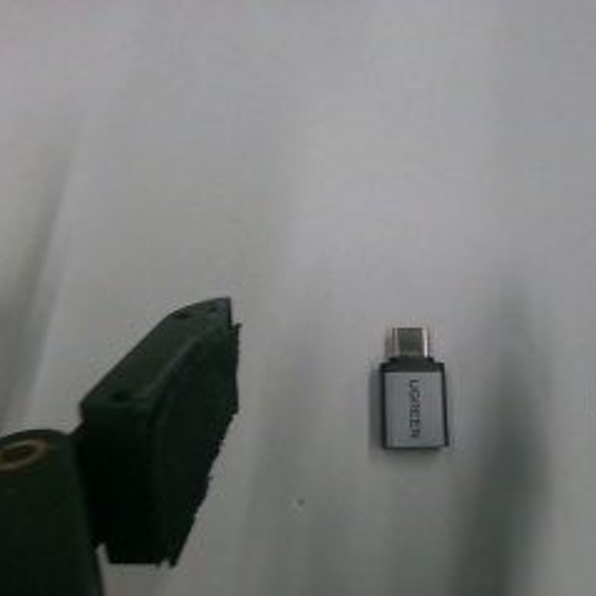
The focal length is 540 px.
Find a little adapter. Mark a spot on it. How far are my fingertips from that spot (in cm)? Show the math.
Where the fingertips would meet: pixel (421, 333), depth: about 11.4 cm
Little adapter: pixel (413, 373), depth: about 11.8 cm
Ahead = object depth - fingertip depth = 11.8 - 11.4 = 0.4 cm
Right of the fingertips: about -0.1 cm
Down from the fingertips: about 0.9 cm
Total distance = sqrt(ahead^2 + right^2 + down^2) = sqrt(0.4^2 + (-0.1)^2 + 0.9^2) = 1.0 cm
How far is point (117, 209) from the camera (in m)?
0.133
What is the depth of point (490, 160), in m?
0.141
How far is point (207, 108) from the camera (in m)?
0.142
